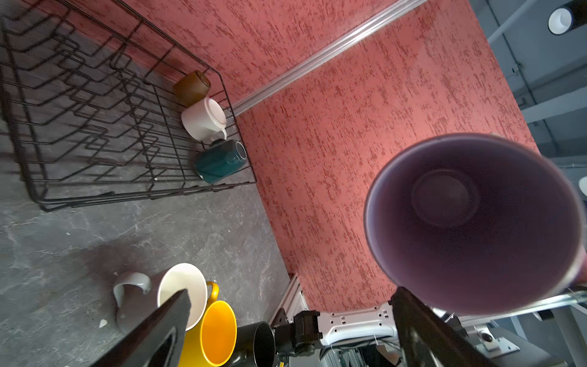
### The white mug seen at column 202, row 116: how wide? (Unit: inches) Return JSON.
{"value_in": 4.3}

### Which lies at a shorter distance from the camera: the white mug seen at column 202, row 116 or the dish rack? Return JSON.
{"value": "dish rack"}

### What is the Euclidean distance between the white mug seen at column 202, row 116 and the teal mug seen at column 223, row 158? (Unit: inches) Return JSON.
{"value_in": 4.6}

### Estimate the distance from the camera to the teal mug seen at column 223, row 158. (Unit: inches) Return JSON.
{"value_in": 19.9}

